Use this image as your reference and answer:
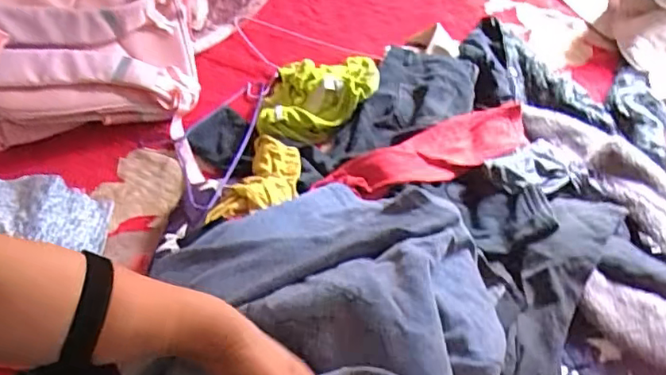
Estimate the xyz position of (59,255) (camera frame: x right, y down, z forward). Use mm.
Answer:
(-181, 45, 382)

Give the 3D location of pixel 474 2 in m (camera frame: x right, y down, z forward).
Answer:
(0.367, -0.479, 1.494)

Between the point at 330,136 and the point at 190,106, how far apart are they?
0.916 feet

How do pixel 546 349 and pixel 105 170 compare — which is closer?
pixel 546 349

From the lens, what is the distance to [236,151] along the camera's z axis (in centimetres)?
107.1

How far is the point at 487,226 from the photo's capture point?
97.9 centimetres

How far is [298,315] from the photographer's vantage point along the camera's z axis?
1.936ft

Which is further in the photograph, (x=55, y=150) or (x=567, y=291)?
(x=55, y=150)

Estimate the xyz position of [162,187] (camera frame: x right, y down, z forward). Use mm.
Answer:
(-306, 1, 1034)

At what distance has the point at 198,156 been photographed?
1075mm

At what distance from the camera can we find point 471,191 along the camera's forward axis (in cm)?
100.8

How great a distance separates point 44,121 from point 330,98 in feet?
1.69

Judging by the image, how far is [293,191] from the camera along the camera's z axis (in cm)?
94.4

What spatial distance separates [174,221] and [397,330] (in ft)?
1.66

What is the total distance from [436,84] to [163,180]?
21.68 inches

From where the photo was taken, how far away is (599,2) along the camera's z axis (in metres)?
1.62

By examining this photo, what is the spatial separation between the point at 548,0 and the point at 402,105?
0.75 meters

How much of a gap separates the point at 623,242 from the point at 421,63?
516 millimetres

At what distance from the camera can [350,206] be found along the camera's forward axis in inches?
33.14

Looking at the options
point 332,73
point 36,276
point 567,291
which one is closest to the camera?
point 36,276

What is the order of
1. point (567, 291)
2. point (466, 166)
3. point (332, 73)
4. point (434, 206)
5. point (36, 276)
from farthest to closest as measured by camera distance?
point (332, 73) → point (466, 166) → point (567, 291) → point (434, 206) → point (36, 276)

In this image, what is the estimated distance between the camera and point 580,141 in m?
1.10

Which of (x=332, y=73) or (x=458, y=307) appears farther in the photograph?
(x=332, y=73)
